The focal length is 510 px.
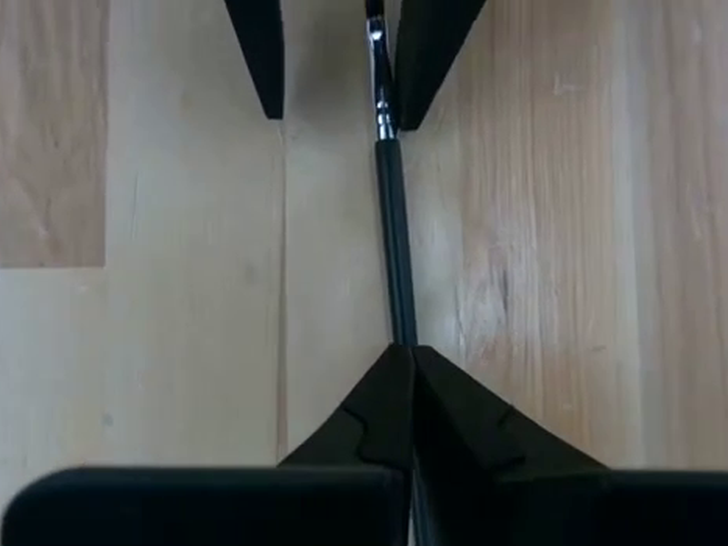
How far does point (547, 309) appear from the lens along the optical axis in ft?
0.41

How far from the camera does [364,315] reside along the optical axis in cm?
12.3

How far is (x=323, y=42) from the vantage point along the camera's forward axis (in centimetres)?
12.7

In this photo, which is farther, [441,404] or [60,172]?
[60,172]

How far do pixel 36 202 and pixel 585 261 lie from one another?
13.5cm

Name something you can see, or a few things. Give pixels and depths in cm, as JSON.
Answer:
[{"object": "handle", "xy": [399, 314], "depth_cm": 12.0}]

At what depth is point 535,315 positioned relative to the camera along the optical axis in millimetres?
124

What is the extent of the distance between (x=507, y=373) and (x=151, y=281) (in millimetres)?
89

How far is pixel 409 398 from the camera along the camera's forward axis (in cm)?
7.8

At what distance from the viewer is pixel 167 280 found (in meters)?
0.12

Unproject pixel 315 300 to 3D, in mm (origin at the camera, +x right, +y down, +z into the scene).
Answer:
(-12, 7, 123)

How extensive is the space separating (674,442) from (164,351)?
12.6 cm

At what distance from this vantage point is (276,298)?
122mm

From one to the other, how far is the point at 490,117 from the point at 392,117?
2.5cm

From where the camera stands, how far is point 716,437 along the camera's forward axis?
123 millimetres

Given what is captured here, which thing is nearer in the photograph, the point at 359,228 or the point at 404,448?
the point at 404,448

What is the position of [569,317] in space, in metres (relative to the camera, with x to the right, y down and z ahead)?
(0.051, 0.011, 0.124)

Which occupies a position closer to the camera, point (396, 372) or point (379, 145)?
point (396, 372)
